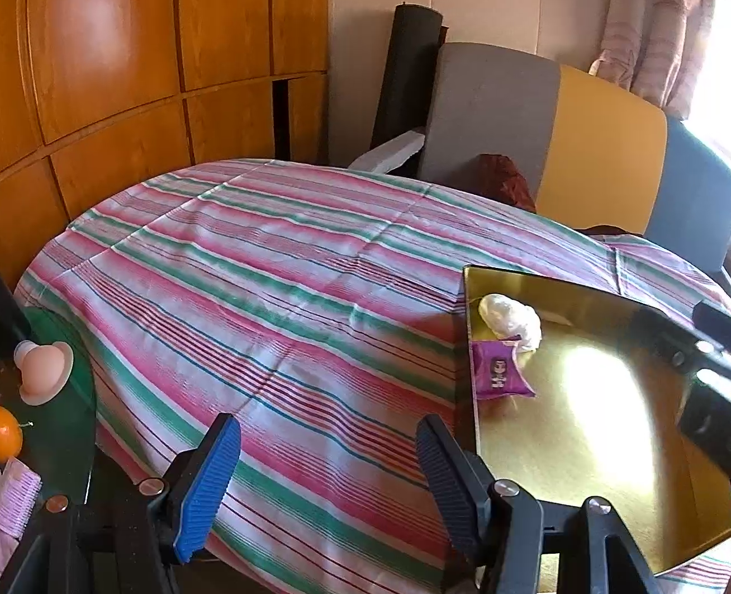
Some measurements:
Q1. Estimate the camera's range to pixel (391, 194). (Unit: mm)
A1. About 548 mm

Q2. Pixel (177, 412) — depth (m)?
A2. About 0.223 m

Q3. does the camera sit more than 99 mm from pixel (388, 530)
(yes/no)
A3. Yes

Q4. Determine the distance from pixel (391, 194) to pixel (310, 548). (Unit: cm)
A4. About 50.5 cm

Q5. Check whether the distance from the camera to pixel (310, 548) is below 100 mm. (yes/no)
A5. No

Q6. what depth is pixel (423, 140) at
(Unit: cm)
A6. About 100.1 cm

